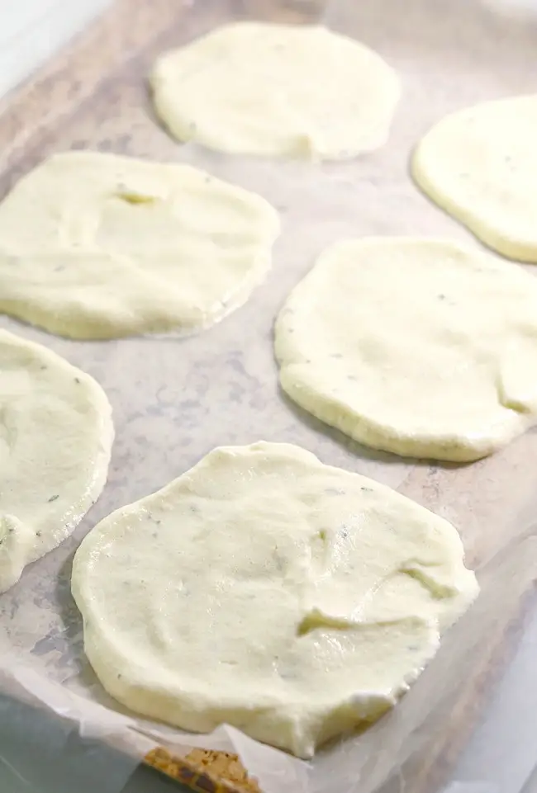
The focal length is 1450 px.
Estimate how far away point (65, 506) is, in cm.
42.8
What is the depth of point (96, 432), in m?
0.45
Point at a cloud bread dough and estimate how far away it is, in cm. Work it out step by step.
Position in the image: (277, 571)
Opposite edges: (78, 607), (475, 584)
Apparent span = sqrt((475 - 78)**2 + (607 - 584)**2) = 398 px
True span ~ 11.0 cm
Distance = focal length * true span / apparent span = 1450 * 11.0 / 398 = 40.1 cm
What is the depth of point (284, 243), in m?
0.53
